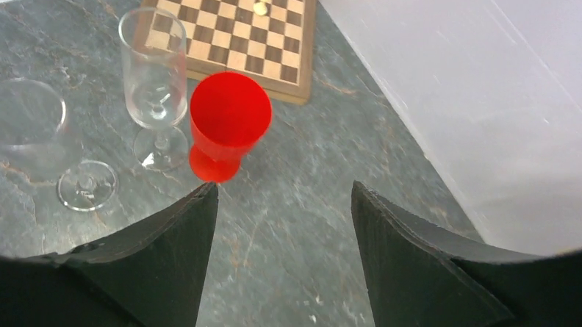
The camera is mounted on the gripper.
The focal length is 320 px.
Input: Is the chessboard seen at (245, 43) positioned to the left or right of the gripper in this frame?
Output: left
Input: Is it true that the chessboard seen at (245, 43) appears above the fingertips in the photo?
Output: yes
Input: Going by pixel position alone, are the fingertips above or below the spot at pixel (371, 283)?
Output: above
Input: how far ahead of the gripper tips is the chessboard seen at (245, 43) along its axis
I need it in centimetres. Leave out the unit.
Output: 39
